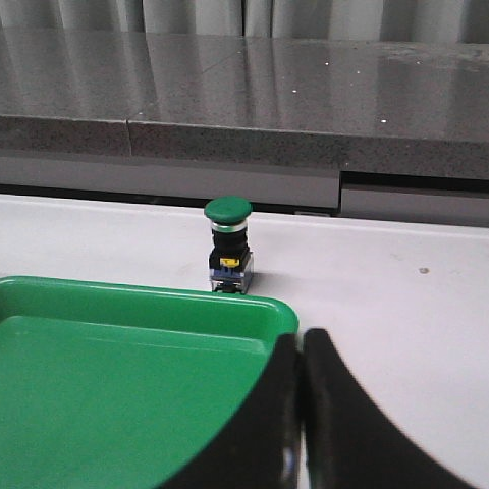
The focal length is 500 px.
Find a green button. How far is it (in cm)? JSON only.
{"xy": [229, 209], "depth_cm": 39.8}
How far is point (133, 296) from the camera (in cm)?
38.3
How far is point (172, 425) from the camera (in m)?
0.308
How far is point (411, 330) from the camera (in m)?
0.390
